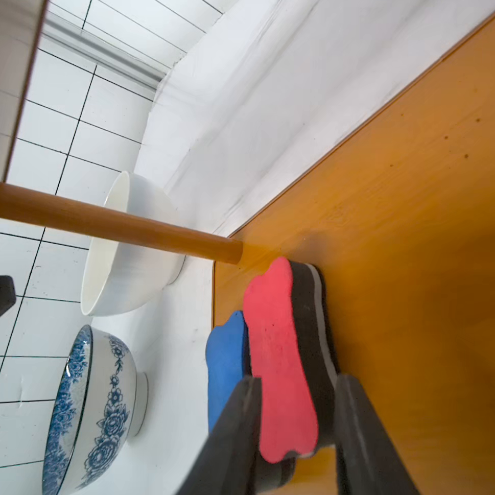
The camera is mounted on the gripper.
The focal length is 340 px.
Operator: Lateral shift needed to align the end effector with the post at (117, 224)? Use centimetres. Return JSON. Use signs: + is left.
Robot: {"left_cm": 9.7}
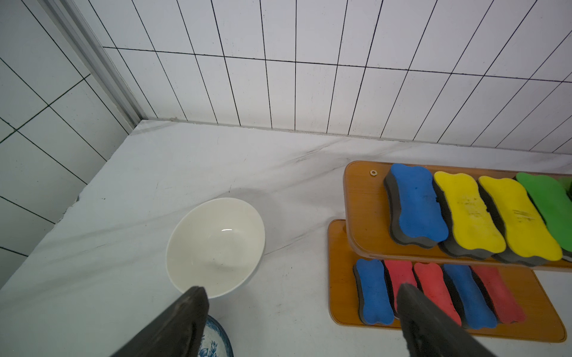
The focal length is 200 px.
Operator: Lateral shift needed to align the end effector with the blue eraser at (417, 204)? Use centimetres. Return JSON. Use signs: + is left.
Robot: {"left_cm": -10.0}
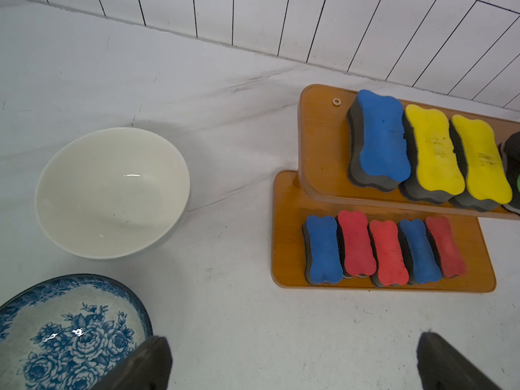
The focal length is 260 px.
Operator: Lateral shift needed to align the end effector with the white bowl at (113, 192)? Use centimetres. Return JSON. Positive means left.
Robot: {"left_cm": 18.3}
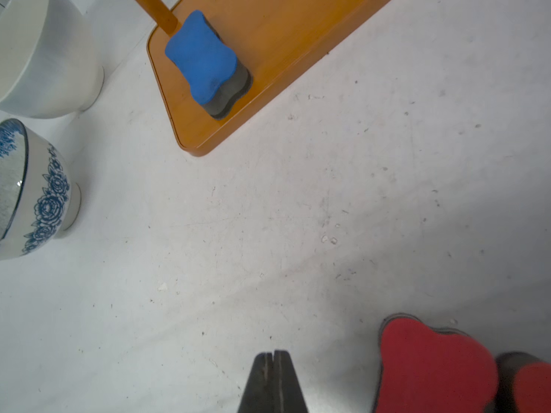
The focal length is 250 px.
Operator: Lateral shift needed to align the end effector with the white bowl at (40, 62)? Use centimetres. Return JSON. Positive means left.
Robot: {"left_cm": 19.5}
